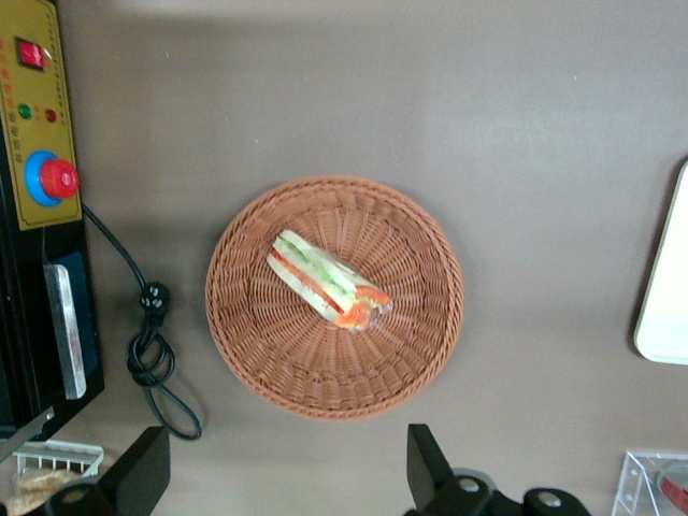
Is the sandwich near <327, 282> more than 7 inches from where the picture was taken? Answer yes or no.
yes
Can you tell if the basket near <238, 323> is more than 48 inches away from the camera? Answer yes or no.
no
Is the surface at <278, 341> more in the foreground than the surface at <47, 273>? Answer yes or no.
no
